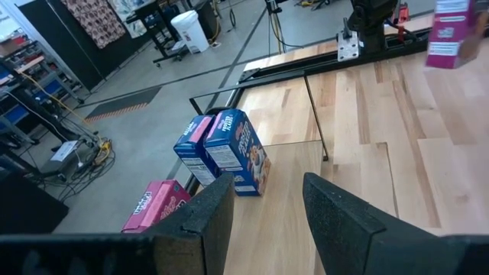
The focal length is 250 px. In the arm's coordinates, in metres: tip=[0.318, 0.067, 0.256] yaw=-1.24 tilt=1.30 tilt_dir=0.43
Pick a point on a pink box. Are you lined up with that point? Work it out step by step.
Pink box: at (165, 197)
Spot straight below the gripper: below the image
Gap right in the image ≈ -0.150 m
Gap up in the image ≈ 0.114 m
Image right, in the arm's axes = (cos(yaw), sin(yaw)) = (cos(-1.24), sin(-1.24)) = (0.325, -0.946)
Image up, in the arm's axes = (-sin(yaw), cos(yaw)) = (0.946, 0.325)
Move = gap right × image right + gap up × image up = -0.150 × (0.325, -0.946) + 0.114 × (0.946, 0.325) = (0.059, 0.179) m
Target = tip + move = (0.318, 0.067) + (0.059, 0.179) = (0.377, 0.246) m
Distance to move = √(0.059² + 0.179²) = 0.188 m
Lined up (within 0.02 m)? 0.188 ≥ 0.02, so no
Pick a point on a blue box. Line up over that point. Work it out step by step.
Blue box: at (189, 149)
Spot straight below the gripper: below the image
Gap right in the image ≈ -0.133 m
Gap up in the image ≈ 0.192 m
Image right, in the arm's axes = (cos(yaw), sin(yaw)) = (cos(-1.24), sin(-1.24)) = (0.325, -0.946)
Image up, in the arm's axes = (-sin(yaw), cos(yaw)) = (0.946, 0.325)
Move = gap right × image right + gap up × image up = -0.133 × (0.325, -0.946) + 0.192 × (0.946, 0.325) = (0.138, 0.188) m
Target = tip + move = (0.318, 0.067) + (0.138, 0.188) = (0.456, 0.255) m
Distance to move = √(0.138² + 0.188²) = 0.233 m
Lined up before the move (within 0.02 m)? 0.233 ≥ 0.02, so no
